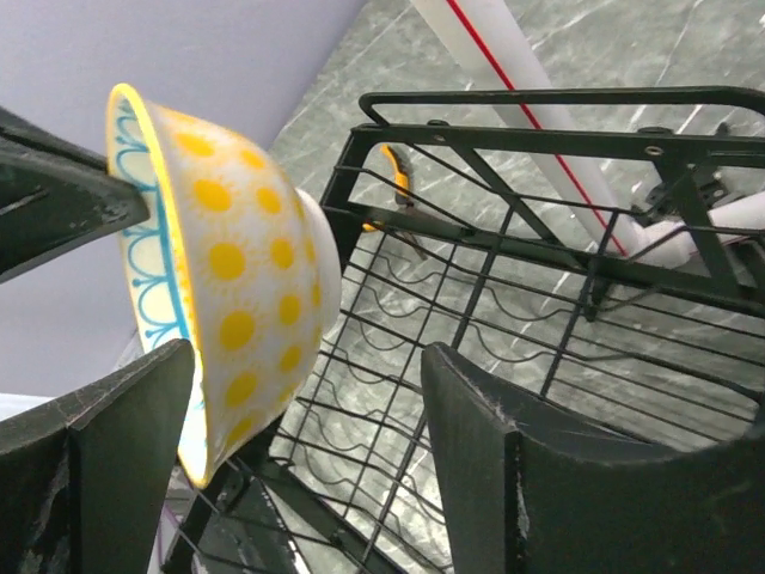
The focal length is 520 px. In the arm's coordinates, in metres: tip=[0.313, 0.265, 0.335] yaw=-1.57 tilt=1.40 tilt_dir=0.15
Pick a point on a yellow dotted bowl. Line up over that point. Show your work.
Yellow dotted bowl: at (231, 260)
Spot straight below the gripper: (307, 349)
Error right in the image ≈ 0.010 m (as if seen from straight overhead; perspective puts the point's pixel left of the landing spot)
Error up in the image ≈ 0.010 m
Image right, in the arm's axes = (cos(yaw), sin(yaw)) = (cos(-1.57), sin(-1.57)) = (0.001, -1.000)
Image up, in the arm's axes = (-sin(yaw), cos(yaw)) = (1.000, 0.001)
Move = error right · image right + error up · image up = 0.010 · (0.001, -1.000) + 0.010 · (1.000, 0.001) = (0.010, -0.010) m
Goal = tip + move = (0.313, 0.265) + (0.010, -0.010) = (0.323, 0.255) m
Distance to move = √(0.010² + (-0.010)²) = 0.014 m
Lined up before moving (within 0.02 m)? 0.014 < 0.02, so yes
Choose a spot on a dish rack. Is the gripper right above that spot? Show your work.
Dish rack: at (647, 346)
Spot straight below the gripper: (307, 349)
Error right in the image ≈ 0.040 m
Error up in the image ≈ 0.082 m
Image right, in the arm's axes = (cos(yaw), sin(yaw)) = (cos(-1.57), sin(-1.57)) = (0.001, -1.000)
Image up, in the arm's axes = (-sin(yaw), cos(yaw)) = (1.000, 0.001)
Move = error right · image right + error up · image up = 0.040 · (0.001, -1.000) + 0.082 · (1.000, 0.001) = (0.082, -0.040) m
Goal = tip + move = (0.313, 0.265) + (0.082, -0.040) = (0.395, 0.225) m
Distance to move = √(0.082² + (-0.040)²) = 0.091 m
Lined up (within 0.02 m)? 0.091 ≥ 0.02, so no
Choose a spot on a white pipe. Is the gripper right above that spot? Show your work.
White pipe: at (475, 24)
Spot straight below the gripper: (307, 349)
Error right in the image ≈ 0.057 m
Error up in the image ≈ 0.114 m
Image right, in the arm's axes = (cos(yaw), sin(yaw)) = (cos(-1.57), sin(-1.57)) = (0.001, -1.000)
Image up, in the arm's axes = (-sin(yaw), cos(yaw)) = (1.000, 0.001)
Move = error right · image right + error up · image up = 0.057 · (0.001, -1.000) + 0.114 · (1.000, 0.001) = (0.114, -0.057) m
Goal = tip + move = (0.313, 0.265) + (0.114, -0.057) = (0.427, 0.208) m
Distance to move = √(0.114² + (-0.057)²) = 0.127 m
Lined up (within 0.02 m)? 0.127 ≥ 0.02, so no
